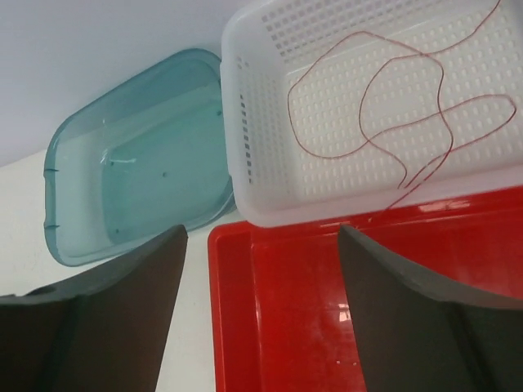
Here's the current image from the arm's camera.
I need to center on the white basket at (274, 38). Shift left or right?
Right
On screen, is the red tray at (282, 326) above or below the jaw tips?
Below
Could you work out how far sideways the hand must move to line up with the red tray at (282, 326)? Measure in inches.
Right 1.0in
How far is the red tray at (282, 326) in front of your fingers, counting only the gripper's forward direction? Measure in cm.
Around 4.7cm
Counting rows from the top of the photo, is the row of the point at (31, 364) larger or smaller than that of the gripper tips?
Larger
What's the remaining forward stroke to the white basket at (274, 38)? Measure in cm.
Around 33.7cm
